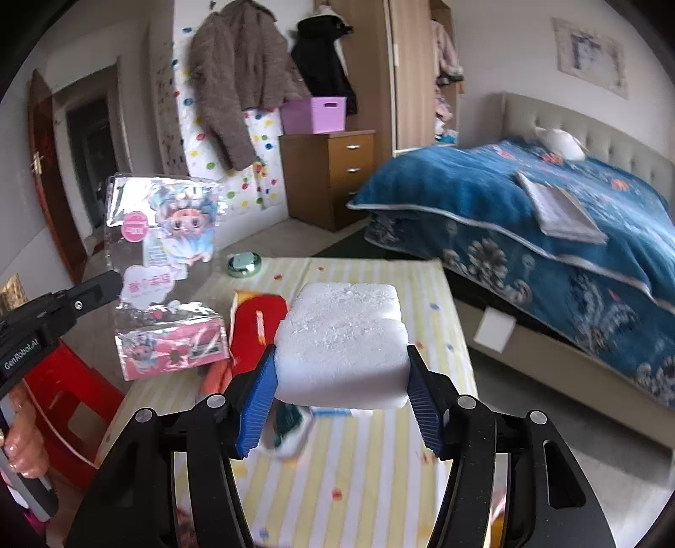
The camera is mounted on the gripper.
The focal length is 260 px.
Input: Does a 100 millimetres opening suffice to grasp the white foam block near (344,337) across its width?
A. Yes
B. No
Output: A
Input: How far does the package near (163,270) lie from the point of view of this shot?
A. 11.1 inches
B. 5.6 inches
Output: B
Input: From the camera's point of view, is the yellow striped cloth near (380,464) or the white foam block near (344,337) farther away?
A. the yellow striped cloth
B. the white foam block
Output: A
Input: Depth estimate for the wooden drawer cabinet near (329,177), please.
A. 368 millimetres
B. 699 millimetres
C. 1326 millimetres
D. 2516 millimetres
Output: C
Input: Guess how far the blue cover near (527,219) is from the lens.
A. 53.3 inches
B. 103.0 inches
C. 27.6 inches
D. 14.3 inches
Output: D
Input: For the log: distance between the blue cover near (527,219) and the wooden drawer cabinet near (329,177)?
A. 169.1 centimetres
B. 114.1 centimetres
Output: B
